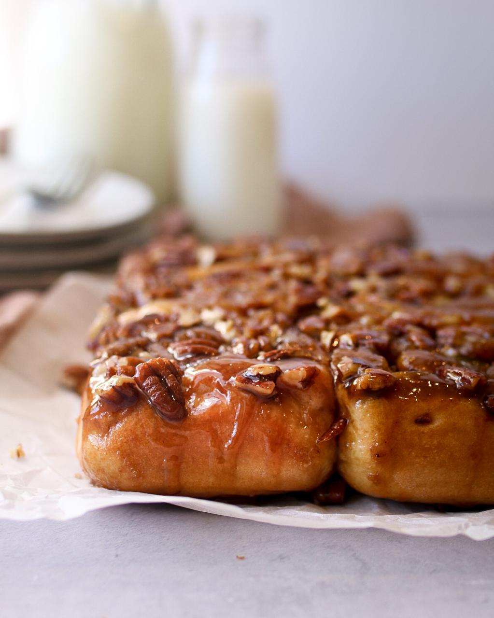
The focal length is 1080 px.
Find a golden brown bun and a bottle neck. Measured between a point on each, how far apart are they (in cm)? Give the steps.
Golden brown bun: pixel (216, 439), depth ≈ 38.8 cm
Bottle neck: pixel (229, 49), depth ≈ 63.1 cm
Gap across the image ≈ 19.8 cm
Depth gap = 63.1 − 38.8 = 24.3 cm
Distance = √(gap across the image² + depth gap²) = √(19.8² + 24.3²) = 31.3 cm
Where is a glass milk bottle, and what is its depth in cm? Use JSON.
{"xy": [229, 134], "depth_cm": 63.8}
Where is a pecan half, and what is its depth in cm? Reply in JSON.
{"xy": [162, 386], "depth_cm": 38.9}
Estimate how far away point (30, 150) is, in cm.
68.0
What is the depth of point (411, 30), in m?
0.781
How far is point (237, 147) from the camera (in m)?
0.641
